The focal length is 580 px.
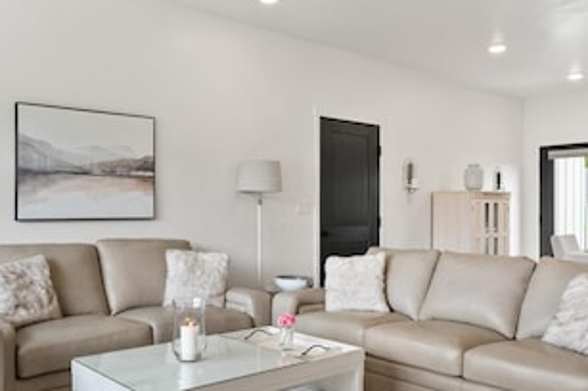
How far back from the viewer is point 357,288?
3.90 meters

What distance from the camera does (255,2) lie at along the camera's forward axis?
15.0 ft

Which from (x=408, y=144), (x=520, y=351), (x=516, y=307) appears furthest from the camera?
(x=408, y=144)

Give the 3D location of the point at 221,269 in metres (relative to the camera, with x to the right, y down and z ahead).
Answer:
(-0.52, 0.53, 4.02)

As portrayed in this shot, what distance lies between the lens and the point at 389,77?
6.46 meters

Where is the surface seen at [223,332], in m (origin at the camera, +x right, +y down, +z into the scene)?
(-0.45, 0.86, 3.52)

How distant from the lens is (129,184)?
4.25 m

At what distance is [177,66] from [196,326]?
2581mm

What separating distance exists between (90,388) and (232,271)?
257 cm

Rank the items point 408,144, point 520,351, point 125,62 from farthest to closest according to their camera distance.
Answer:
point 408,144, point 125,62, point 520,351

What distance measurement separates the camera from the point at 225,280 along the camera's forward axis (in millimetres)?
4017

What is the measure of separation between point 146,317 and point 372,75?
152 inches

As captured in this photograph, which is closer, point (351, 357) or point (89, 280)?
point (351, 357)

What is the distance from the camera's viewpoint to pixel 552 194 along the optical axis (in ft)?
27.2

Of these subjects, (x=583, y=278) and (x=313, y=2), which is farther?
(x=313, y=2)

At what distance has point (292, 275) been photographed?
5.39m

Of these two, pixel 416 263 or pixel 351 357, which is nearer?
pixel 351 357

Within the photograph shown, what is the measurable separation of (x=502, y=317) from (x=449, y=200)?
3681mm

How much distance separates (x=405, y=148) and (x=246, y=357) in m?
4.39

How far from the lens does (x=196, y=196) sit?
4.70m

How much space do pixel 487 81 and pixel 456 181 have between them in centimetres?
126

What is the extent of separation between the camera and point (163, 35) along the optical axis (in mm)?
4503

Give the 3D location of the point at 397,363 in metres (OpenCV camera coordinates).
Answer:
(0.56, 0.93, 3.20)
